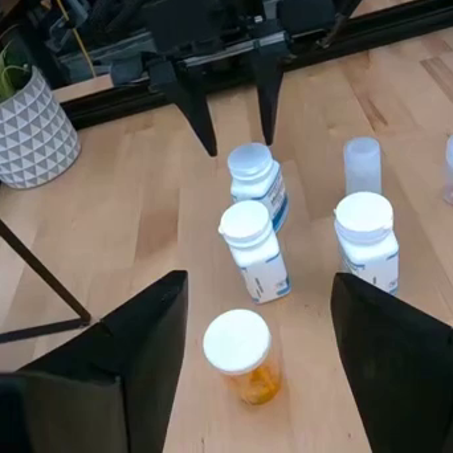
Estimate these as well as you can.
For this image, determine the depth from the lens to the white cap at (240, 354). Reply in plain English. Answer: Around 28.0 centimetres.
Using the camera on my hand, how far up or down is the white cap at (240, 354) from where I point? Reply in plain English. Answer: Jog 12.3 centimetres down.
